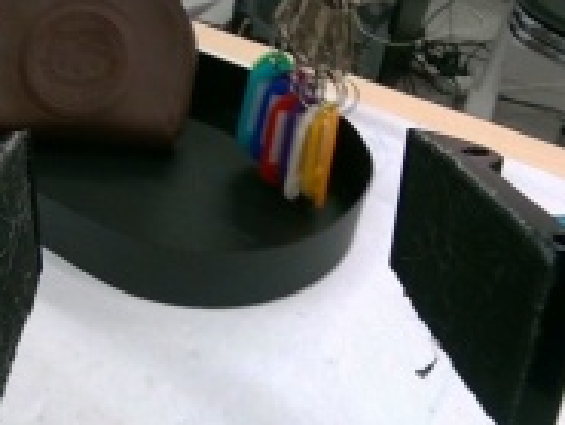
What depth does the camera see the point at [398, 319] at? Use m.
0.274m
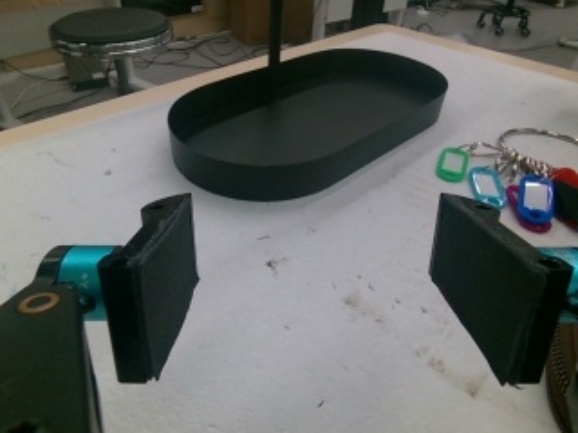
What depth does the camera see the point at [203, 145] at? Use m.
0.330m
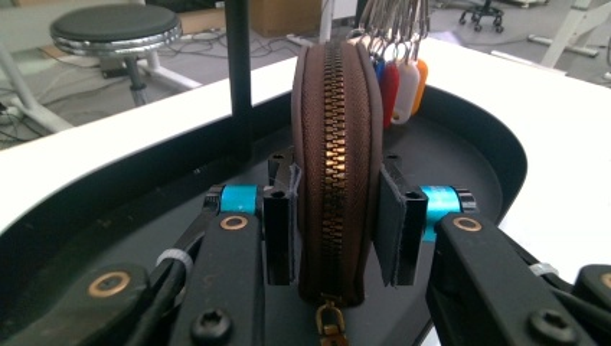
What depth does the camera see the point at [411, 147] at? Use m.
0.232m
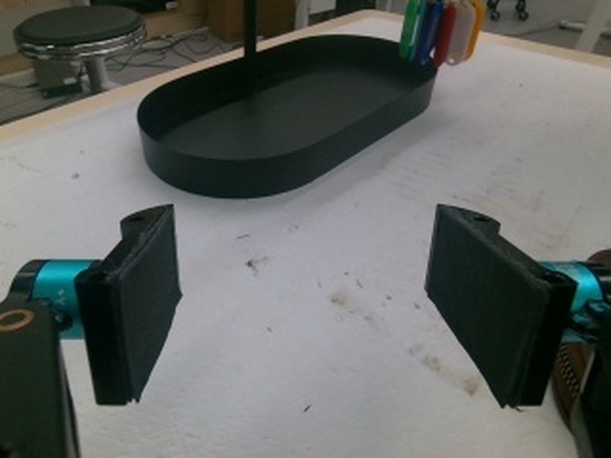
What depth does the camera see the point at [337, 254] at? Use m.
0.236m
